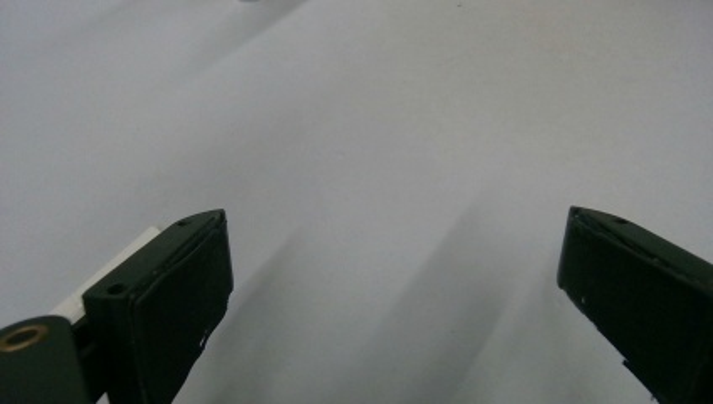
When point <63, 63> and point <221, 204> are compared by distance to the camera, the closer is point <221, 204>.
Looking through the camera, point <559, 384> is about 102 millimeters away.
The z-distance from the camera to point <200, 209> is 127 millimeters.
